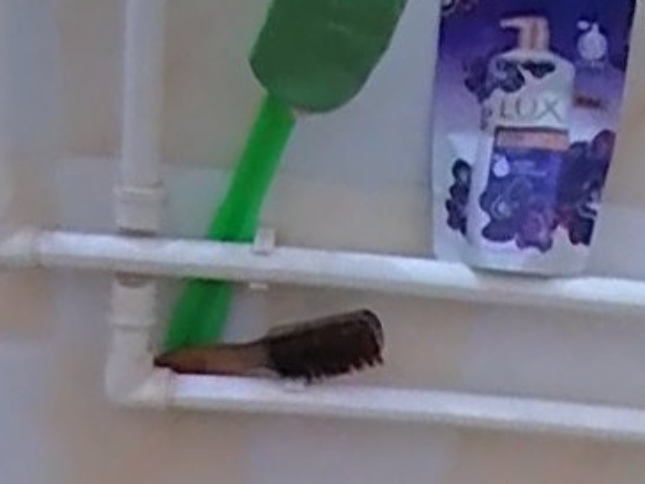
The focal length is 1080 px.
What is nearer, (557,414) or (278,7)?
(278,7)

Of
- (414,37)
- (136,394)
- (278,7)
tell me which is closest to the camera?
(278,7)

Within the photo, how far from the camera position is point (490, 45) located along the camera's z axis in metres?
0.697

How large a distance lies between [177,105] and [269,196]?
0.301 feet

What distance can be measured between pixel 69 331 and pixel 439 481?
28.0 cm

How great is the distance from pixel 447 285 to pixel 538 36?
16.6cm

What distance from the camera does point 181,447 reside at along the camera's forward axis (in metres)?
0.750

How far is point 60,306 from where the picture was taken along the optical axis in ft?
2.301

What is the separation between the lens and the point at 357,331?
0.706 metres

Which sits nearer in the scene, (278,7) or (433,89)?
(278,7)

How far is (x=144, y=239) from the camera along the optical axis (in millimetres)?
671

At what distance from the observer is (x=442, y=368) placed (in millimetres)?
727

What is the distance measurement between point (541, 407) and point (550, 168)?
0.166 meters

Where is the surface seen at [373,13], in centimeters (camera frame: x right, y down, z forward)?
(2.8, -12.4, 58.7)

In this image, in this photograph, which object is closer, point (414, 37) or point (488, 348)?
point (414, 37)

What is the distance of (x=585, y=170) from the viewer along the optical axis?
0.691m

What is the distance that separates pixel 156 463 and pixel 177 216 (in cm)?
18.1

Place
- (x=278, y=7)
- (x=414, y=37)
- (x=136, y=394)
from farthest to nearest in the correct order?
(x=136, y=394) → (x=414, y=37) → (x=278, y=7)

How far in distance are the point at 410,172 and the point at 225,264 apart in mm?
143

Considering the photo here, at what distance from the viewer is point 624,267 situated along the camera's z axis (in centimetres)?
71.4

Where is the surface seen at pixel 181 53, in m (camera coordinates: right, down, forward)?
(-0.090, -0.120, 0.683)

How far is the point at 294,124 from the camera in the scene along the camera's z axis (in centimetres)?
65.4

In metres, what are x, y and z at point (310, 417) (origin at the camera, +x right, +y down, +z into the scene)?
(-0.009, 0.119, 0.737)
